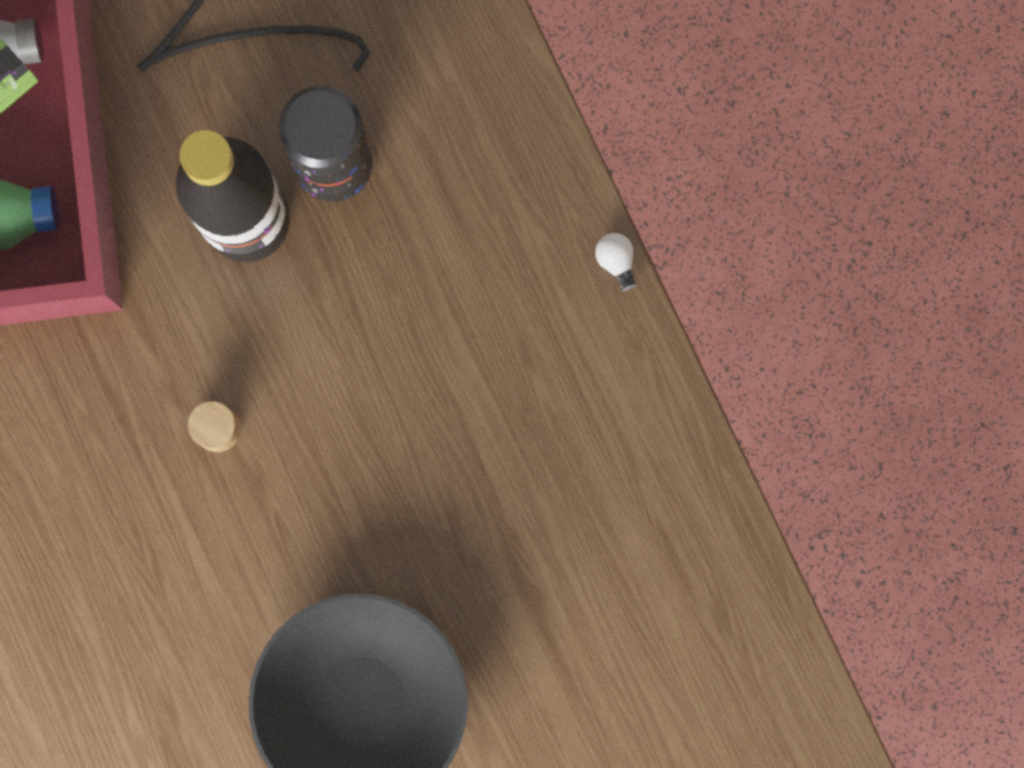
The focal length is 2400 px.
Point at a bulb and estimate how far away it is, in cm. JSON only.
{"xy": [617, 258], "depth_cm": 162.6}
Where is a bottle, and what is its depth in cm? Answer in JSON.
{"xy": [231, 196], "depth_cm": 147.8}
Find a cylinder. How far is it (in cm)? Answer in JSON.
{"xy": [214, 426], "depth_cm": 160.1}
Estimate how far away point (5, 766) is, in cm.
161.5
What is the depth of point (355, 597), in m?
1.580
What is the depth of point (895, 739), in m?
2.263
